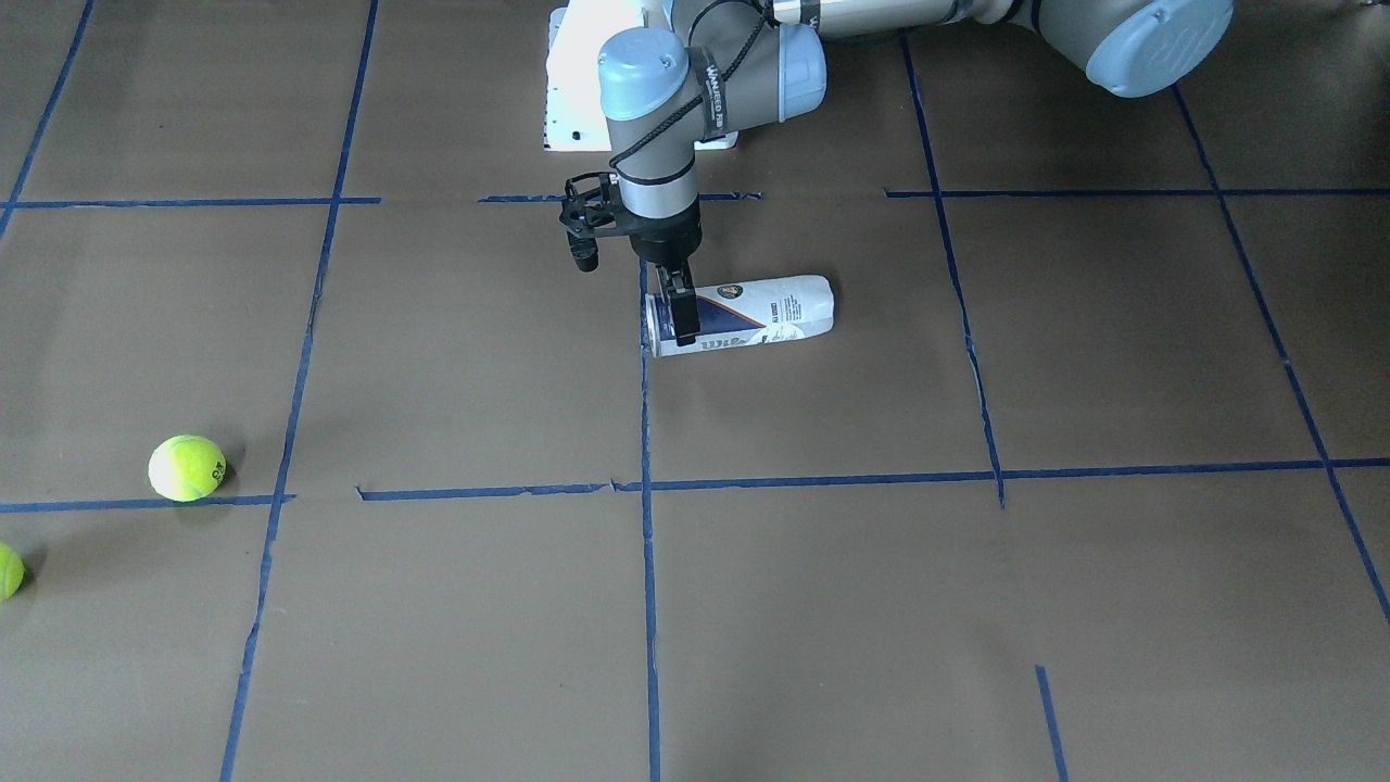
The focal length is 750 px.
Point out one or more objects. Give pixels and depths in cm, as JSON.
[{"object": "yellow tennis ball at edge", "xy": [12, 567], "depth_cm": 74.0}]
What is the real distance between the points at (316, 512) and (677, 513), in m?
0.388
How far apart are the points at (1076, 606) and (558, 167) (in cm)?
82.4
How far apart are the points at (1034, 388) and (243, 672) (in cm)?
91.6
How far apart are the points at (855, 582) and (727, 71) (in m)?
0.522
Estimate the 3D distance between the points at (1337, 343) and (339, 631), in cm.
123.4
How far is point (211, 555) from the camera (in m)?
0.782
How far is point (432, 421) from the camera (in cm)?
85.0
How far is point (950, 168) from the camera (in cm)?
103.7
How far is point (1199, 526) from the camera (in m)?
0.846
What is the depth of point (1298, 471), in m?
0.879
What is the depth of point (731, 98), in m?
0.632
